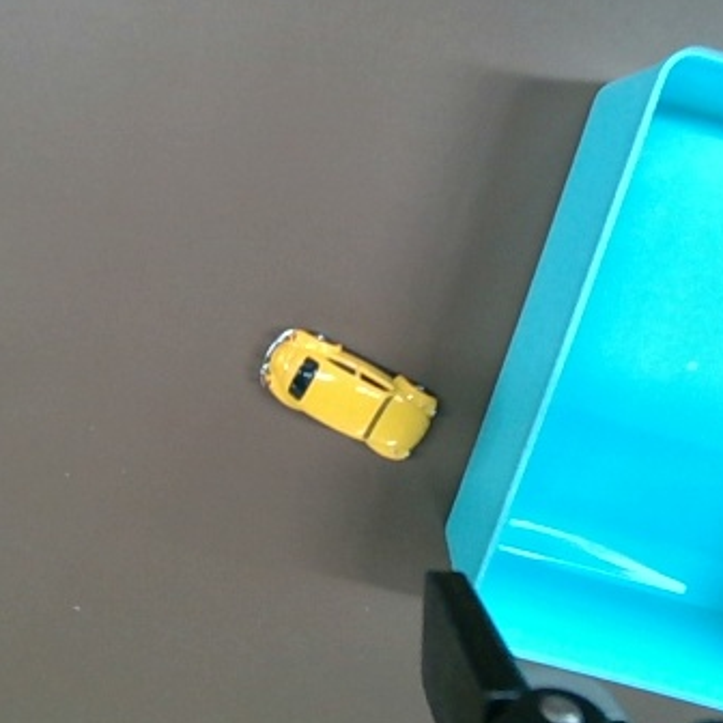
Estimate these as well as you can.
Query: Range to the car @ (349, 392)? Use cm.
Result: Approximately 49.2 cm
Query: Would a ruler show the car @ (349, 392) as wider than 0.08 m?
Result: No
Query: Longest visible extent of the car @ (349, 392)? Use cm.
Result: Approximately 10.9 cm
